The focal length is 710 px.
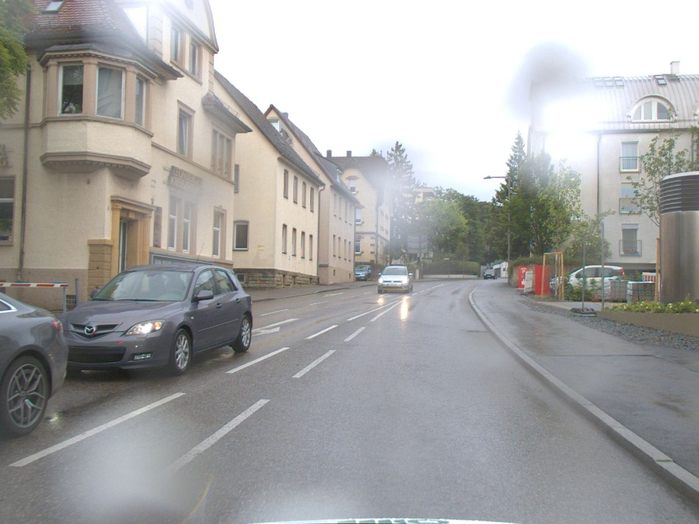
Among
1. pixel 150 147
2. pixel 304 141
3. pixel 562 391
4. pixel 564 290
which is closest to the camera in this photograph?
pixel 562 391

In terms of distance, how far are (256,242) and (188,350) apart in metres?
29.9

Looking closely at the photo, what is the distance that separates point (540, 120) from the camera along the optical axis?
51.3 meters

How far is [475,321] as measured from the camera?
1926cm

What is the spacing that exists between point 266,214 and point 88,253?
58.9 ft

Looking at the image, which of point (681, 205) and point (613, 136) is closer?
point (681, 205)

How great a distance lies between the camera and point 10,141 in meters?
22.5

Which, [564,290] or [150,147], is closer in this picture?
[150,147]

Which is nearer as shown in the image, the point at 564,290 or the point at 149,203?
the point at 149,203

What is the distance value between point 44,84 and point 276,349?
14756 mm

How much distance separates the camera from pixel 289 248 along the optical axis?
41655 millimetres

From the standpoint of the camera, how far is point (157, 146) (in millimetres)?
24853

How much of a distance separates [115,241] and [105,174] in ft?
6.46

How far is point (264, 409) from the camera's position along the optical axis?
24.2 ft

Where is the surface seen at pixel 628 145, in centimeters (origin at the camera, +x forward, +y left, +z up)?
(4934, -1960, 781)

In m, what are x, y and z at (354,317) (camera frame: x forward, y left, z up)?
(19.19, -0.12, -1.44)

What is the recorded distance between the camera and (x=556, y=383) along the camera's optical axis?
29.2 ft

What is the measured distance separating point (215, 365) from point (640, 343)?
25.9ft

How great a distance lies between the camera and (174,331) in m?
9.23

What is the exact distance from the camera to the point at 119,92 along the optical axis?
73.2 ft

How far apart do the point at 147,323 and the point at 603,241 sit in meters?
42.4

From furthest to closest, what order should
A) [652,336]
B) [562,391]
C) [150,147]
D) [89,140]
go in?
[150,147], [89,140], [652,336], [562,391]

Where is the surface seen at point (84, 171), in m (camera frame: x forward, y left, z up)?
(21.78, 8.16, 2.66)
